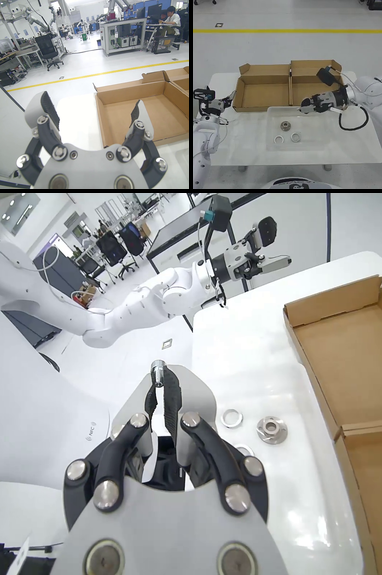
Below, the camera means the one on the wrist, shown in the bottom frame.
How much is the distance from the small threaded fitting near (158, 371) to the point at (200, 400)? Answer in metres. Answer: 0.04 metres.
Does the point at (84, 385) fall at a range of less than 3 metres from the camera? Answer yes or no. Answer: Yes.
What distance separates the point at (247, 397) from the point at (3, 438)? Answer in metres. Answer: 0.46 metres.
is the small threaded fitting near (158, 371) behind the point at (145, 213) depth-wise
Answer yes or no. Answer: No.
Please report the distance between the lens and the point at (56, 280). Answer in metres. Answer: 3.00 metres.
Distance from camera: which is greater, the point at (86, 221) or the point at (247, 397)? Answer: The point at (86, 221).
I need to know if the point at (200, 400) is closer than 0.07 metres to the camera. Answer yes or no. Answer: No.
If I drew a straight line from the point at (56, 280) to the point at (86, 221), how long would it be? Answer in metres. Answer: 2.42 metres.
